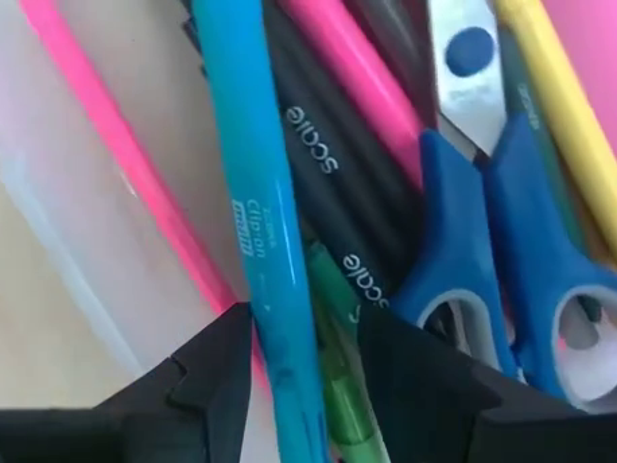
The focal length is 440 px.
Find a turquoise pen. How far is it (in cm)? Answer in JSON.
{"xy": [257, 229], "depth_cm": 9.3}
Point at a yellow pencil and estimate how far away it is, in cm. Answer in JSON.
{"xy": [581, 135], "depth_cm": 10.6}
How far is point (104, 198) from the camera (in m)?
0.12
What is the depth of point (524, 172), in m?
0.10
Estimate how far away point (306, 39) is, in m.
0.10
